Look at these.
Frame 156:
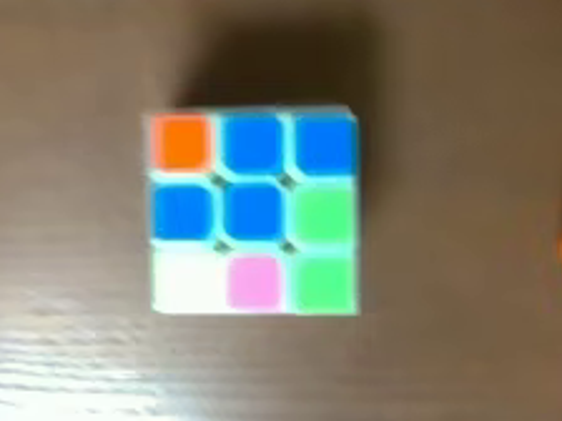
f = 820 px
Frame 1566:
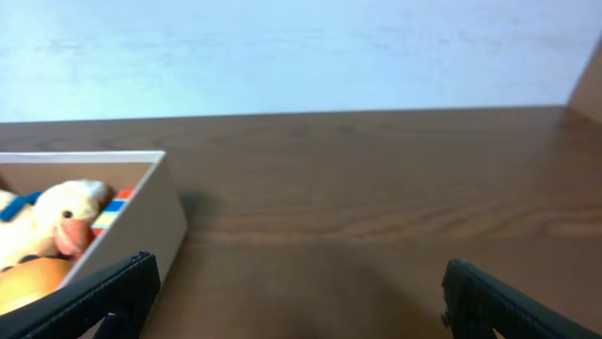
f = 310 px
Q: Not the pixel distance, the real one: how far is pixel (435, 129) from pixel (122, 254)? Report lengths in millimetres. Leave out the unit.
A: 500
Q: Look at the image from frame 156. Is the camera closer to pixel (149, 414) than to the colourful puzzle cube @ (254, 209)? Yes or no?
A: No
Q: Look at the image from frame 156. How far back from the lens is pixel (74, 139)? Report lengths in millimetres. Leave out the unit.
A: 275
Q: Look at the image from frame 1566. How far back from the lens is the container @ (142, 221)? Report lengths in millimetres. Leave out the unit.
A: 251
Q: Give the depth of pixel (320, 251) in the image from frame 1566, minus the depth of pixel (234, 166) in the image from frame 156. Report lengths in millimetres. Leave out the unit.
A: 93
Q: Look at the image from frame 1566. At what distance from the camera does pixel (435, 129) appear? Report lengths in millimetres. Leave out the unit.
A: 533
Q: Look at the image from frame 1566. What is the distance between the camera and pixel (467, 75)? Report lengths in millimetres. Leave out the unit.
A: 561
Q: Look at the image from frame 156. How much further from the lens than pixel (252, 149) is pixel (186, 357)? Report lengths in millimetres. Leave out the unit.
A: 66
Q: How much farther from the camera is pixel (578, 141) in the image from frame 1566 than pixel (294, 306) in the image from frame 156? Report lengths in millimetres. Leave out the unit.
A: 257
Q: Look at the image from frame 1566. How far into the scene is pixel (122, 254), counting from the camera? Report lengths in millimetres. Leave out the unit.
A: 224
